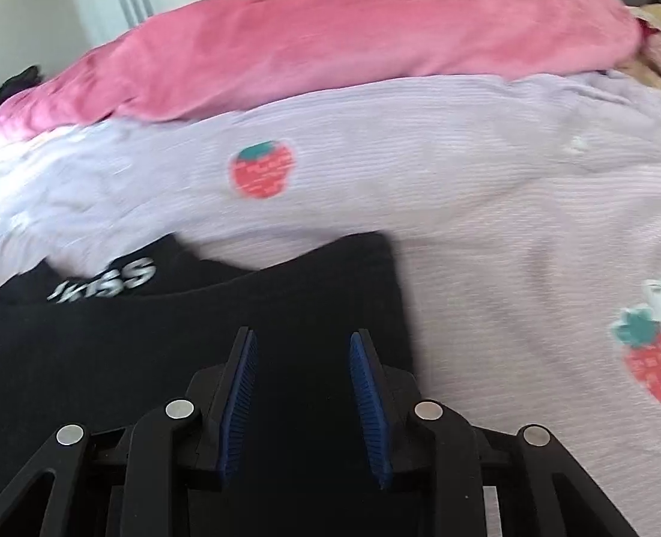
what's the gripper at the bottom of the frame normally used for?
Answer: It's used to grasp and hold objects.
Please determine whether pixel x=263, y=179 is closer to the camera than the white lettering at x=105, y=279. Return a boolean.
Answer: false
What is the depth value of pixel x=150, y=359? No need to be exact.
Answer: 0.17 m
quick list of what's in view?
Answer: black garment with white lettering, pale strawberry-print sheet, pink bedding, gripper jaws
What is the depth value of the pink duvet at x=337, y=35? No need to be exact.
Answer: 0.32 m
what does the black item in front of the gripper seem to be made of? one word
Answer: fabric
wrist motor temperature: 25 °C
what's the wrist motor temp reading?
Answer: 25 °C
